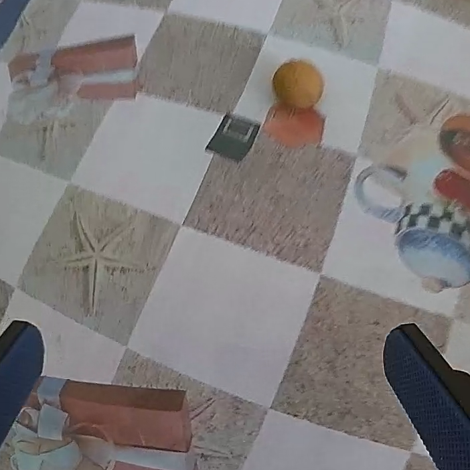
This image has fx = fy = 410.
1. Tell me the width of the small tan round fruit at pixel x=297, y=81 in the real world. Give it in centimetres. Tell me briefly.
Around 2.5 centimeters across.
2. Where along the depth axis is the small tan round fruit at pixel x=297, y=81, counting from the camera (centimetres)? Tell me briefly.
Approximately 18.5 centimeters.
